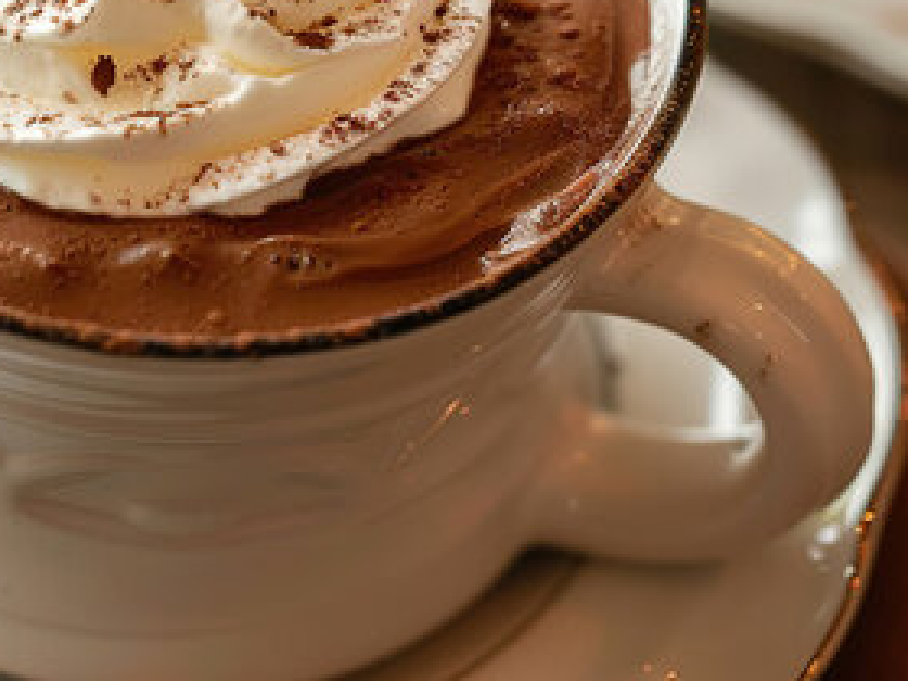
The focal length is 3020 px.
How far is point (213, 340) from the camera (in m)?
0.243
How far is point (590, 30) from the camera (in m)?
0.279
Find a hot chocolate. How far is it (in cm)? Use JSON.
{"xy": [196, 255], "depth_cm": 25.6}
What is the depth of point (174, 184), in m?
0.262
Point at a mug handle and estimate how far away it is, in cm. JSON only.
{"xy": [766, 360], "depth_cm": 27.1}
